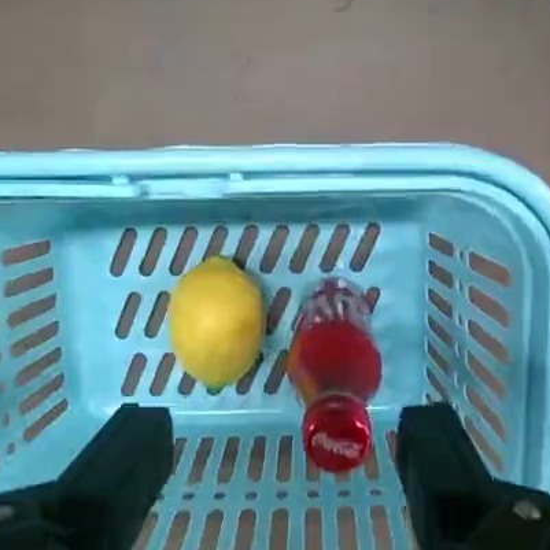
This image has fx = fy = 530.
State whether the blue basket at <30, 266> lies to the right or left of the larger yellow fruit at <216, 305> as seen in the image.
left
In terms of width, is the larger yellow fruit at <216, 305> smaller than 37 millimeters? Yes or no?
no
